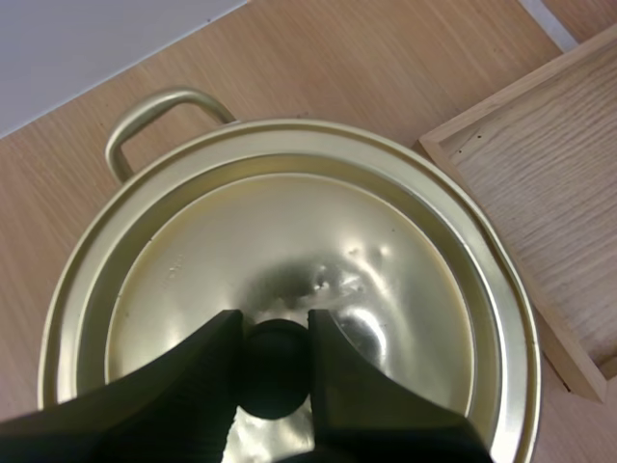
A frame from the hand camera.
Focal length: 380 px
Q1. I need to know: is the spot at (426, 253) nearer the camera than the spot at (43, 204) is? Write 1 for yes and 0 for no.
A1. 1

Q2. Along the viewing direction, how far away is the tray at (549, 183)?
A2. 21.5 centimetres

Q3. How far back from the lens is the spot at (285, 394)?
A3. 11.1 centimetres

